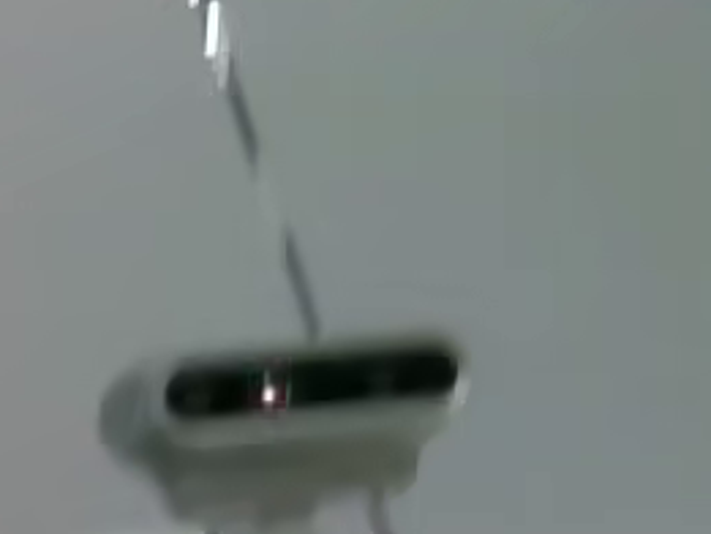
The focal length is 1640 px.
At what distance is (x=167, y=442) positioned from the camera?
0.404 meters

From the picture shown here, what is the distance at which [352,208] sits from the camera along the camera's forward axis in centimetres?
83.5

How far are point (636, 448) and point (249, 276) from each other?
215 millimetres

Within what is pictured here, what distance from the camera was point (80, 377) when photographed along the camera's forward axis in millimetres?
817

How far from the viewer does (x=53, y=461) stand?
0.814 metres

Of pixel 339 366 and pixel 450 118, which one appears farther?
pixel 450 118

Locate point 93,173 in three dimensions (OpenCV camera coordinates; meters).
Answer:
(-0.127, -0.046, 0.823)

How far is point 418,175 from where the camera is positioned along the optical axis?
0.836 metres

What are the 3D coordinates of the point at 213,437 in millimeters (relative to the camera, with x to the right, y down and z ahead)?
(-34, 41, 404)

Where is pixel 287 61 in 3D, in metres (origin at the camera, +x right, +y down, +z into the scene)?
(-0.034, -0.104, 0.836)

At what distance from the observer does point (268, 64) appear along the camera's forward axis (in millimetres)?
836

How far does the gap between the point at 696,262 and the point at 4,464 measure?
1.168ft

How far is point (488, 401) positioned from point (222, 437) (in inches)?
17.41

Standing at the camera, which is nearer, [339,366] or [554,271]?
[339,366]

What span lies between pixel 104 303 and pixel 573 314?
233 mm

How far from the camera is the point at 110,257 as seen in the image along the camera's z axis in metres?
0.821

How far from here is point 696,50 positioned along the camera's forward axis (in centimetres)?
84.7

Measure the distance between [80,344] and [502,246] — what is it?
213 millimetres

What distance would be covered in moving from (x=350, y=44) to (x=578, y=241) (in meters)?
0.154

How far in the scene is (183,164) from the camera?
2.711 ft
